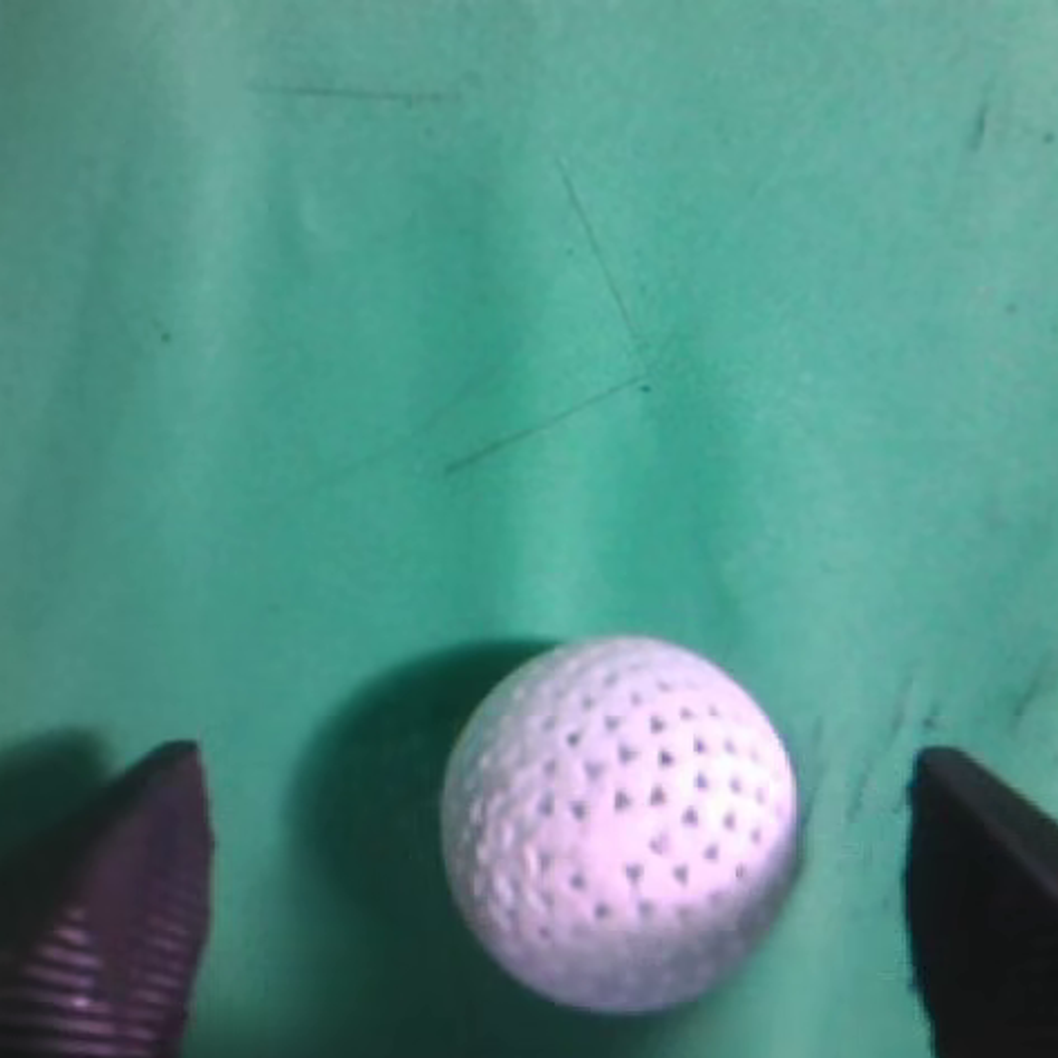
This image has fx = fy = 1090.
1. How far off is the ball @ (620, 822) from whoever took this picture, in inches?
It's roughly 4.4 inches from the lens.
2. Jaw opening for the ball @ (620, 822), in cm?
I'd estimate 3.9 centimeters.
